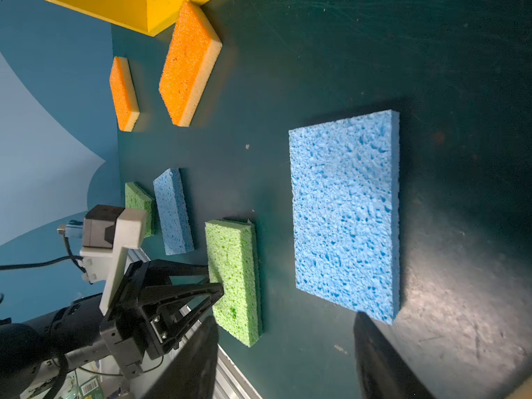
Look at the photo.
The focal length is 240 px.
**which way should the green board seen at (491, 74) move sideways to be horizontally centered in the image? one word please.
Options: right | left**
left

**Getting the green board seen at (491, 74) to the green sponge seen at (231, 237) means moving it which way on screen, right or left?
Options: left | right**
left

**Using the green board seen at (491, 74) as the anchor, which vertical direction in the image is the green sponge? Answer up or down.
Options: up | down**
down

**Taking the green board seen at (491, 74) as the reference, is the green sponge farther or closer from the camera's point of view?
Options: closer | farther**
farther

